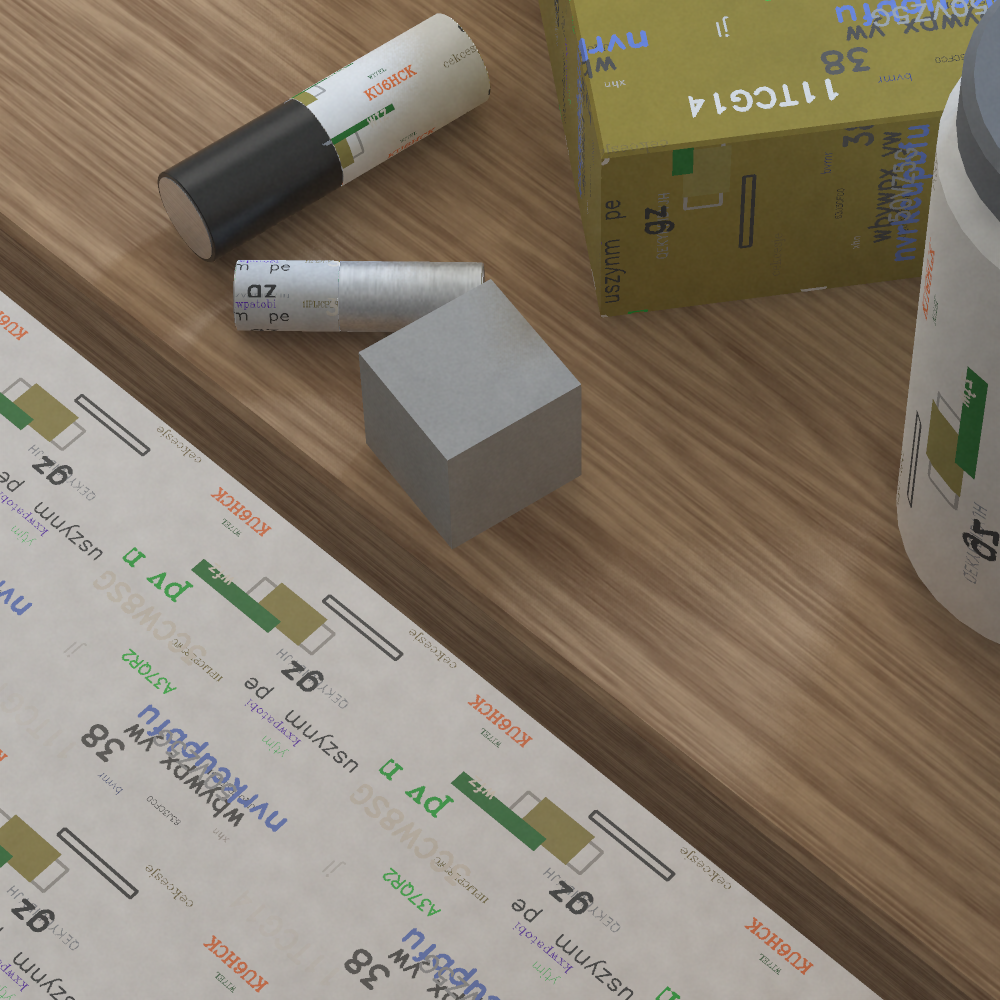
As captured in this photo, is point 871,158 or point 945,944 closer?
point 945,944

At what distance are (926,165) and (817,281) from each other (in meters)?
0.039

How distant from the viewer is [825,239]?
2.598 ft

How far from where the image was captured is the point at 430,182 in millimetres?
824

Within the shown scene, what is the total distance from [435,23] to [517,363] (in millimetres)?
97

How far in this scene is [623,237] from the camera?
78.2 cm

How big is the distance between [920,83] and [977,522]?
0.312 feet

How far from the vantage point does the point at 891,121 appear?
764mm

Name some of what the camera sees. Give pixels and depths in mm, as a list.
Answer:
- battery (345,293): 792 mm

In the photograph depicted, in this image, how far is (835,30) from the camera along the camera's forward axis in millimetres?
776

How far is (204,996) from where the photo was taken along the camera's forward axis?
1.586 meters

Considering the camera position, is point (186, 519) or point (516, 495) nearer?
point (516, 495)

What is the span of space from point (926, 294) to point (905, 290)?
0.103 metres

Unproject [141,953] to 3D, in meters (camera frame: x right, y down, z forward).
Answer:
(-0.145, 0.183, 1.598)

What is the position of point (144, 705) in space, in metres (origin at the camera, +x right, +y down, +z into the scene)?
(-0.149, 0.086, 1.663)

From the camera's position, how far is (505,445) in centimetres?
75.6

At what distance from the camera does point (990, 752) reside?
74.5cm

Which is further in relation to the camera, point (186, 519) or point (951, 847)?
point (186, 519)
